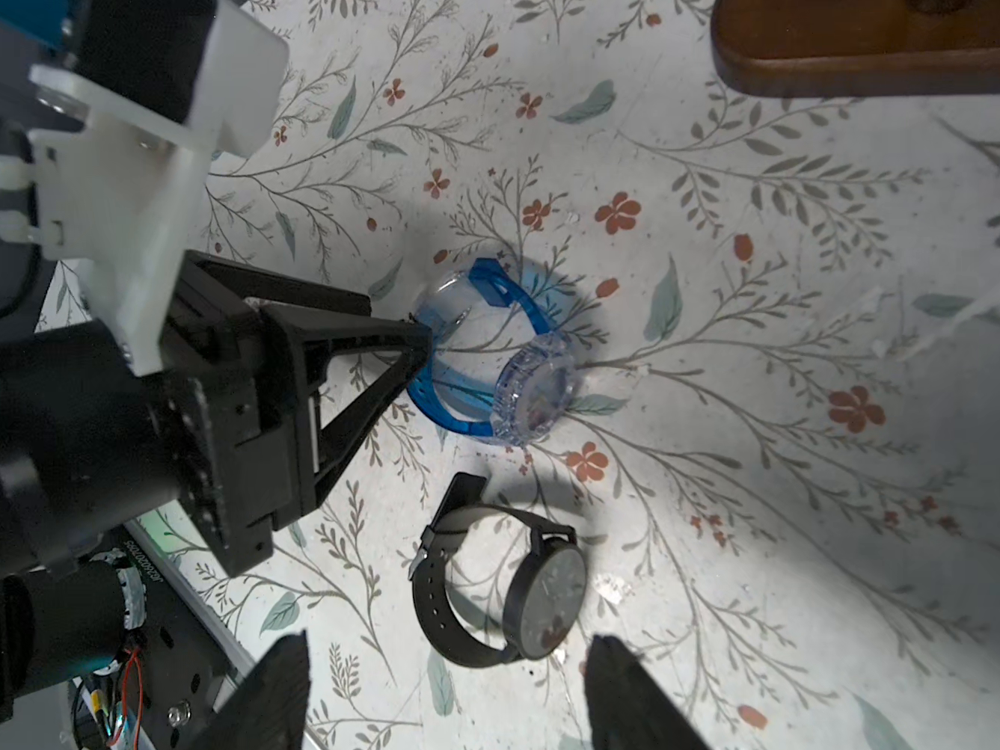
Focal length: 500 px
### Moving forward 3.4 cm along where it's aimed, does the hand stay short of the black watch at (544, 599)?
yes

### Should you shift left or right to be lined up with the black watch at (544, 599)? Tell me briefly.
Right.

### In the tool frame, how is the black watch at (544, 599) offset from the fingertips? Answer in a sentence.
Move the gripper 3.0 cm right, 5.4 cm down and 6.2 cm forward.

